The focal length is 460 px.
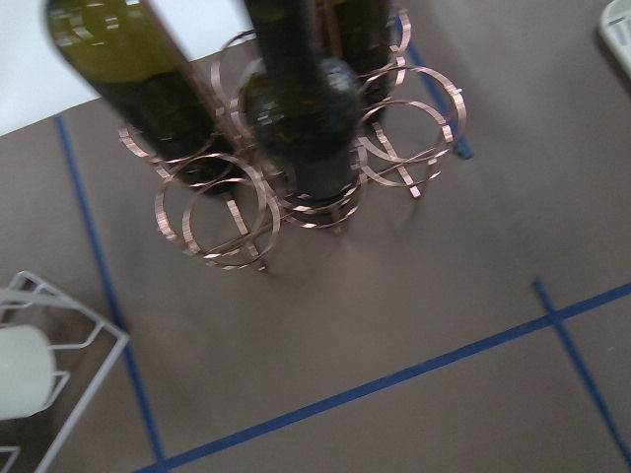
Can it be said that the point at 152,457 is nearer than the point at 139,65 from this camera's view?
No

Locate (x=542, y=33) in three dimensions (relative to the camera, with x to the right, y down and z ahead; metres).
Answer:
(0.243, -0.221, 0.490)

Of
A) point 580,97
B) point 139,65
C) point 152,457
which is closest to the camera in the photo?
point 139,65

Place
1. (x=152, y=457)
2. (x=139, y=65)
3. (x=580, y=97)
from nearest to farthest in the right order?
1. (x=139, y=65)
2. (x=152, y=457)
3. (x=580, y=97)

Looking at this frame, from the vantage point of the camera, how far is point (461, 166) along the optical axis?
466 mm

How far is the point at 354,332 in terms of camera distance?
440mm

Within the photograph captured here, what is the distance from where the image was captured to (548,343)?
0.424 m

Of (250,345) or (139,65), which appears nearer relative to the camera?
(139,65)

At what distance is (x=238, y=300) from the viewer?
1.497ft

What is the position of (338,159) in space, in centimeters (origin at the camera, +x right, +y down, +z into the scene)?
(1.5, -5.2, 30.0)

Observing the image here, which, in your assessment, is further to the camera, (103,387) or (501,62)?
(501,62)

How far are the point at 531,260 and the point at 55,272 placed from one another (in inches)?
18.94

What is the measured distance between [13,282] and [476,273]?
18.57 inches

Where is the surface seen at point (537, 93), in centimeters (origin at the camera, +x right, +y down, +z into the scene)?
(23.1, -15.2, 47.7)

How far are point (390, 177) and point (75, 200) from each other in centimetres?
33.7

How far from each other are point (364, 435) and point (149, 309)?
9.51 inches

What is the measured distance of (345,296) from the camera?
1.471ft

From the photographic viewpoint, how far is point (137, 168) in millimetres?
496

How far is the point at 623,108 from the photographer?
18.31 inches

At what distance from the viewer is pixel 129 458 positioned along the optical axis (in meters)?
0.433

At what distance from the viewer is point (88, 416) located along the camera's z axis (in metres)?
0.444

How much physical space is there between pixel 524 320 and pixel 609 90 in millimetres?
258

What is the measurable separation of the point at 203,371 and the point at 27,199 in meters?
0.274
